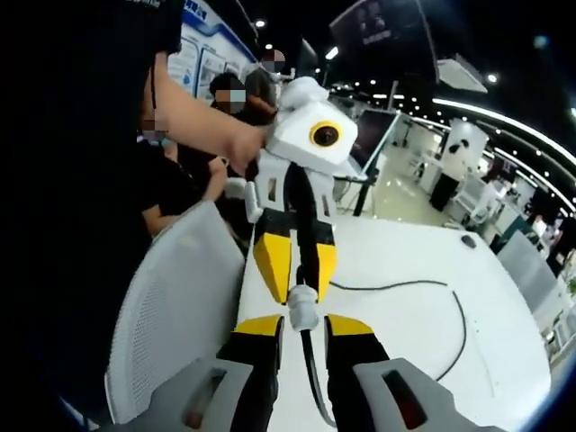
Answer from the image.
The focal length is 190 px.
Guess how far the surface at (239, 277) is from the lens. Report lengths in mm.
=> Somewhere near 393 millimetres.
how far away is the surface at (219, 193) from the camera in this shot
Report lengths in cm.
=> Somewhere near 79.1 centimetres.
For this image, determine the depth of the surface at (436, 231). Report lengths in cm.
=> Close to 66.7 centimetres.
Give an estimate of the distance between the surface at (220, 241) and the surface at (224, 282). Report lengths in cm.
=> Close to 8.1 centimetres.
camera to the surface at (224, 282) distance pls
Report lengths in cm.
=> 34.4 centimetres.
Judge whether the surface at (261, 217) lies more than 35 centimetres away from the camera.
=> no
